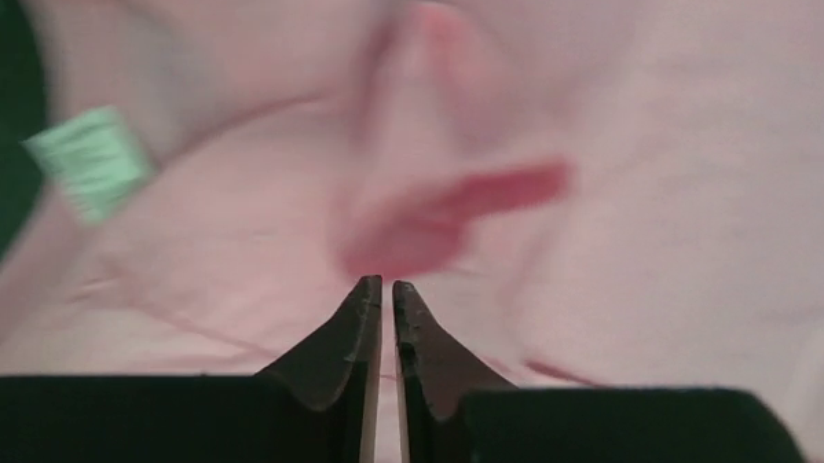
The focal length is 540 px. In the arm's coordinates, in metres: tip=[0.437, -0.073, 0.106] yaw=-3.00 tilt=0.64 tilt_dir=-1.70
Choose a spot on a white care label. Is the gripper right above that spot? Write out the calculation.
White care label: at (99, 164)
Spot straight below the gripper: (348, 215)
Gap right in the image ≈ -0.098 m
Gap up in the image ≈ 0.025 m
Image right, in the arm's axes = (cos(yaw), sin(yaw)) = (cos(-3.00), sin(-3.00)) = (-0.990, -0.141)
Image up, in the arm's axes = (-sin(yaw), cos(yaw)) = (0.141, -0.990)
Move = gap right * image right + gap up * image up = -0.098 * (-0.990, -0.141) + 0.025 * (0.141, -0.990) = (0.101, -0.011) m
New position = tip + move = (0.437, -0.073) + (0.101, -0.011) = (0.538, -0.084) m
Length of the move = sqrt(0.101^2 + (-0.011)^2) = 0.102 m
Lined up (within 0.02 m)? 0.102 >= 0.02, so no
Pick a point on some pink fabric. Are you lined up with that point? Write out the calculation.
Pink fabric: at (539, 105)
Spot straight below the gripper: (348, 215)
Gap right in the image ≈ 0.085 m
Gap up in the image ≈ 0.049 m
Image right, in the arm's axes = (cos(yaw), sin(yaw)) = (cos(-3.00), sin(-3.00)) = (-0.990, -0.141)
Image up, in the arm's axes = (-sin(yaw), cos(yaw)) = (0.141, -0.990)
Move = gap right * image right + gap up * image up = 0.085 * (-0.990, -0.141) + 0.049 * (0.141, -0.990) = (-0.077, -0.060) m
New position = tip + move = (0.437, -0.073) + (-0.077, -0.060) = (0.360, -0.133) m
Length of the move = sqrt((-0.077)^2 + (-0.060)^2) = 0.098 m
Lined up (within 0.02 m)? 0.098 >= 0.02, so no
